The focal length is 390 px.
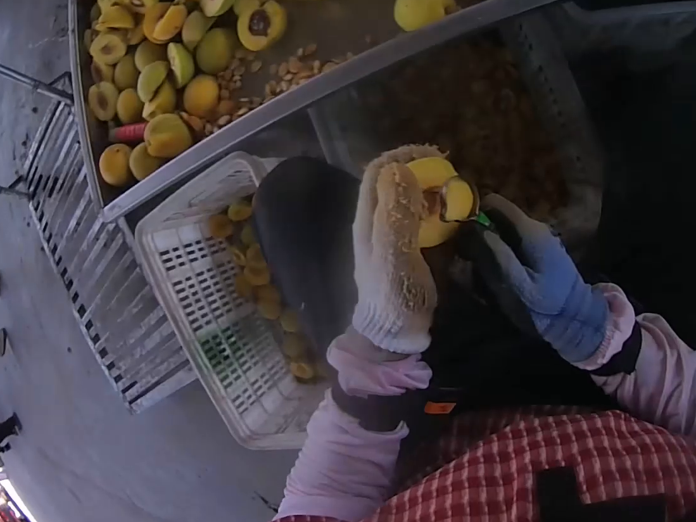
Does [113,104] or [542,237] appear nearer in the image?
[542,237]

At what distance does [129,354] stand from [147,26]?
91.5cm

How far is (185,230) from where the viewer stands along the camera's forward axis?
0.825 meters

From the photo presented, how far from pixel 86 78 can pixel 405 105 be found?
23.49 inches

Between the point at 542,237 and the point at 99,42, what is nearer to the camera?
the point at 542,237

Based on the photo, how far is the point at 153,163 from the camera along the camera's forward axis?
0.444 meters

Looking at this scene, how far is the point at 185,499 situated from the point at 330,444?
1687 millimetres

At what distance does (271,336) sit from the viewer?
98.6cm

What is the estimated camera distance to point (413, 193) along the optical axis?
0.234 m

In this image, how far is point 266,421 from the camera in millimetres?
812

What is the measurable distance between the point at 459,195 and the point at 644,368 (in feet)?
0.676

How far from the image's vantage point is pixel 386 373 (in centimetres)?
28.4

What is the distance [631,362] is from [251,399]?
76.6 cm

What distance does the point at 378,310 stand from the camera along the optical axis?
267 mm

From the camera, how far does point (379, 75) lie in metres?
0.748

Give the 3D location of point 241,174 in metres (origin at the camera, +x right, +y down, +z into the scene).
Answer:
(-0.193, -0.153, 0.680)

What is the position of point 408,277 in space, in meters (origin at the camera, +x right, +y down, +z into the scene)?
(0.038, 0.011, 0.246)

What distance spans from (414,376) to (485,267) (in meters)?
0.105

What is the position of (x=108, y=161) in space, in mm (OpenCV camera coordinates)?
(-338, -129, 461)

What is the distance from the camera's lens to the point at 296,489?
0.314 metres
